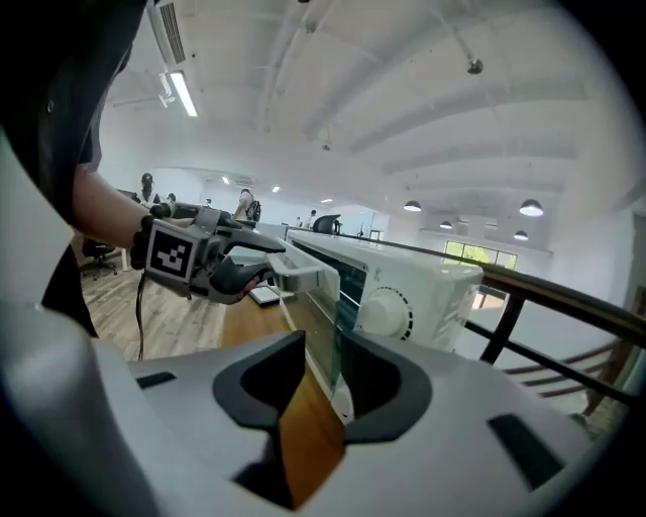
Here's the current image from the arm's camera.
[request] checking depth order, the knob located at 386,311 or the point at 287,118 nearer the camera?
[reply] Should be the knob located at 386,311.
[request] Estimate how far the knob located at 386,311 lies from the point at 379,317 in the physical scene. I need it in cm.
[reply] About 0.9 cm apart.
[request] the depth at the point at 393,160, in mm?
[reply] Maybe 3537 mm.
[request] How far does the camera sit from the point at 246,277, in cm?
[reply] It's about 19.2 cm away.
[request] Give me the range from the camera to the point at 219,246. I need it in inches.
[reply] The camera is 6.9 in from the point at 219,246.
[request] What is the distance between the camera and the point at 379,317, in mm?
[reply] Maybe 119 mm.
